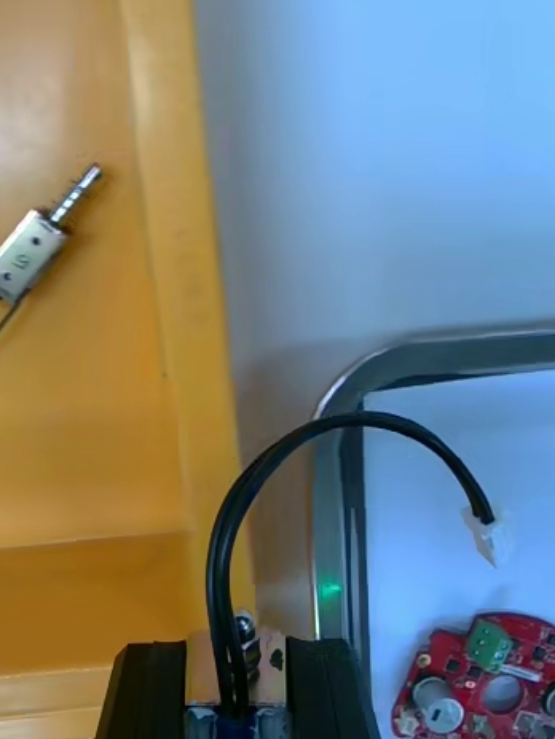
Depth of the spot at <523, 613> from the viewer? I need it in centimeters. ~27.8 centimeters
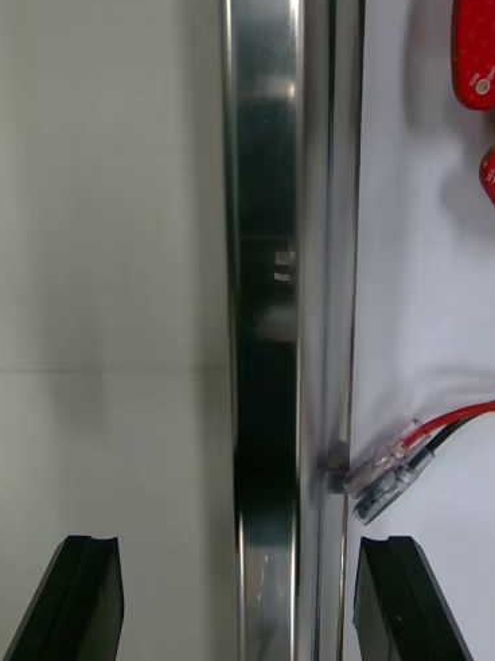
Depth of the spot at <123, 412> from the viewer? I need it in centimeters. ~12.2 centimeters
